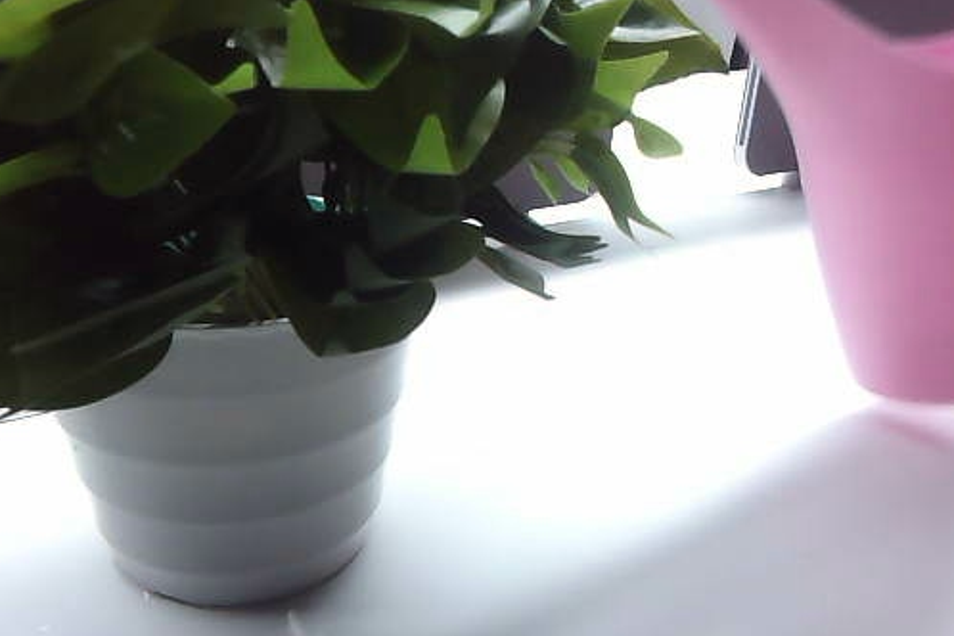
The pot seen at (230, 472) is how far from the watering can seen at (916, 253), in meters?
0.341 meters

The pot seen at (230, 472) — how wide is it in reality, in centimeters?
The pot seen at (230, 472): about 12.3 centimeters.

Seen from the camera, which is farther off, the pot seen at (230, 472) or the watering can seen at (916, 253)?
The watering can is further away.

